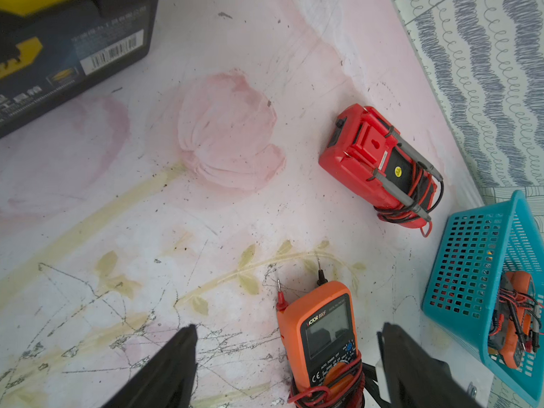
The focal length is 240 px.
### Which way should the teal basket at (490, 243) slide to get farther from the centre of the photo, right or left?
Right.

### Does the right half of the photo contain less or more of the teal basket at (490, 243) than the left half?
More.

